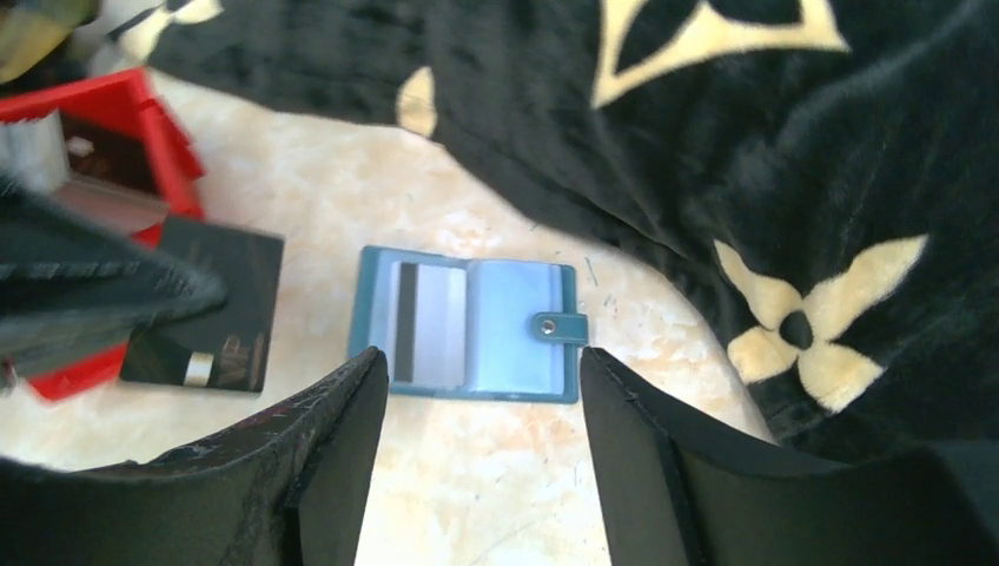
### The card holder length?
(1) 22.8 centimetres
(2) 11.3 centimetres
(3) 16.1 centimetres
3

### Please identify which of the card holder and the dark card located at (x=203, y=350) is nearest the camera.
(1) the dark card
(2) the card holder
1

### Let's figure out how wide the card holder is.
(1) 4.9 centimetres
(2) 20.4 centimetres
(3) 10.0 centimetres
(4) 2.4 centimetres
3

